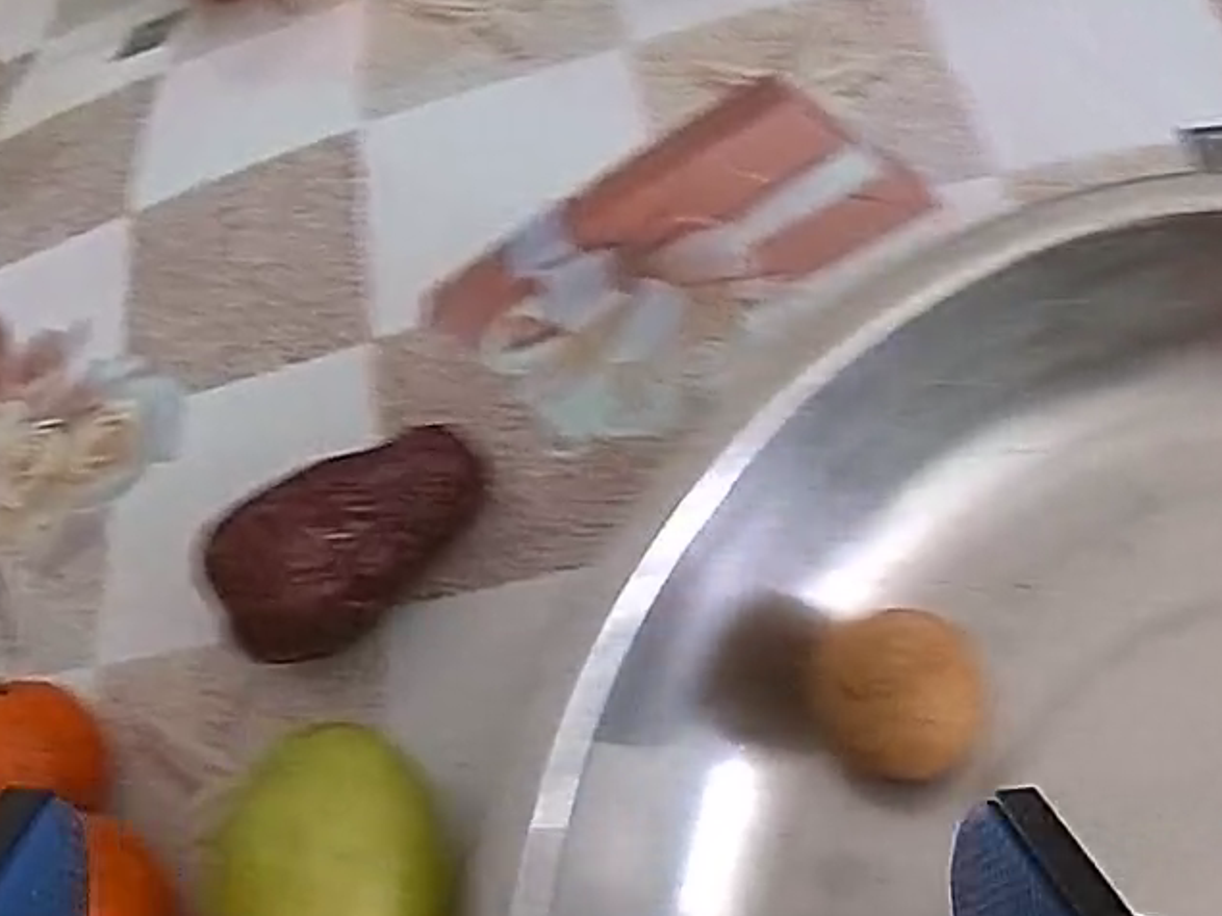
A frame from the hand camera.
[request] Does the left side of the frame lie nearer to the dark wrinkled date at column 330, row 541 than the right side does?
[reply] yes
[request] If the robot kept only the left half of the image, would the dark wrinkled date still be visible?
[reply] yes
